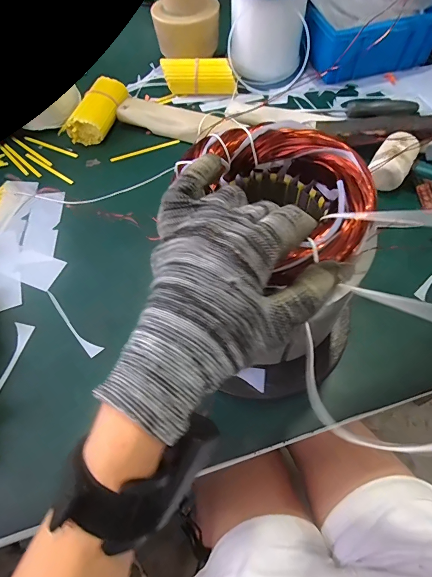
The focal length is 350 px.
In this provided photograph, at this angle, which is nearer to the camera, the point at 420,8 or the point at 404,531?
the point at 404,531

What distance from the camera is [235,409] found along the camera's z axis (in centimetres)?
33.5

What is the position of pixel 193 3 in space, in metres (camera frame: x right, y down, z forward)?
(-0.036, -0.458, 0.562)

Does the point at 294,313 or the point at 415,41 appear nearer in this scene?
the point at 294,313

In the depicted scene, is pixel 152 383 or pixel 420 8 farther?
pixel 420 8

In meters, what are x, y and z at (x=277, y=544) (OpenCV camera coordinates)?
(0.074, 0.312, 0.426)

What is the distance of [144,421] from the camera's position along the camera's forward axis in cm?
15.9

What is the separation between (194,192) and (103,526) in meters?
0.177

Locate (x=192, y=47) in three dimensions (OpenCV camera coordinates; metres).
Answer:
(-0.039, -0.406, 0.592)

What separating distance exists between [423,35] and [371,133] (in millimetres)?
238

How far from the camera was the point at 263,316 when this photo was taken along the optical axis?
0.178 m

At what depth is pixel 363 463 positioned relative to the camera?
52.2 centimetres

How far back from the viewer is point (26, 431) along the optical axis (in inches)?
13.43

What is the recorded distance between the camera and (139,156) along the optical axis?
525 mm

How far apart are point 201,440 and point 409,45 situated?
68.4 cm

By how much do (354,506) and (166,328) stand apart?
1.355 ft

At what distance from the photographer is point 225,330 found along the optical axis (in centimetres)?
17.1

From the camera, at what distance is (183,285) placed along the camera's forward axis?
17.6 cm

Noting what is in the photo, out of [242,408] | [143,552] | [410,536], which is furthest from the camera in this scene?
[143,552]

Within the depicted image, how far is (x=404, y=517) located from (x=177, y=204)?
1.483 feet

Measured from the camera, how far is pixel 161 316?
0.581ft

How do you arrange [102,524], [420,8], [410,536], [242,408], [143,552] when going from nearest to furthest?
[102,524], [242,408], [410,536], [420,8], [143,552]

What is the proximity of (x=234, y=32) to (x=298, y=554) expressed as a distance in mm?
743
